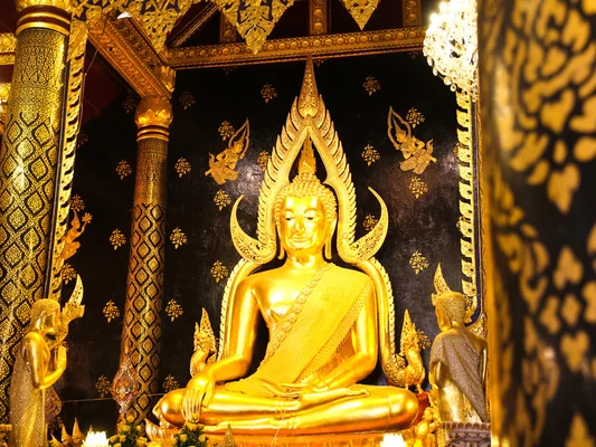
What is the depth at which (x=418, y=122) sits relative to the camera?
18.9 ft

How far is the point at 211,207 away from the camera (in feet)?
19.6

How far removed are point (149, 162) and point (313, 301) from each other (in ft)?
5.80

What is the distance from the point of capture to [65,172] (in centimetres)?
426

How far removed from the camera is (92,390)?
5.65 m

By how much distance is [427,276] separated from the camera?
17.9ft

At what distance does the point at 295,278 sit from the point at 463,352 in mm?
2273

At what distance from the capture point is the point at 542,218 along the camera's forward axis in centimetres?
46

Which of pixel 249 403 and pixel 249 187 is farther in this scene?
pixel 249 187

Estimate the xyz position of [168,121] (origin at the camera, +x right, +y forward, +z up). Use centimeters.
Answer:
(-106, 607, 83)

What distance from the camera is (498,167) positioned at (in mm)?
513

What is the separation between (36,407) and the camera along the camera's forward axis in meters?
3.67

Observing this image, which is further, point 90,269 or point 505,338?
point 90,269

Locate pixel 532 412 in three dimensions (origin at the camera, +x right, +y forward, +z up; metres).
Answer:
(0.14, 0.45, -0.11)

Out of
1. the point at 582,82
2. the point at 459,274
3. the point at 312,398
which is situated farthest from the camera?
the point at 459,274

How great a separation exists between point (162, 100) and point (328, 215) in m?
1.67

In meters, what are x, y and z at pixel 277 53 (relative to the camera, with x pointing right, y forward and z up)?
(-0.17, 6.14, 1.41)

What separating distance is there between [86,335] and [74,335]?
92 mm

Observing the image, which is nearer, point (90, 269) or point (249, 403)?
point (249, 403)

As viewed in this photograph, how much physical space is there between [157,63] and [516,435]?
6.02 m

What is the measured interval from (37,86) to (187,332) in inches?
91.2

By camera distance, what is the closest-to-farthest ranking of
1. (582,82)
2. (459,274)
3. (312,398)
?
(582,82) < (312,398) < (459,274)

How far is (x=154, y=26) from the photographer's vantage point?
4.61 metres
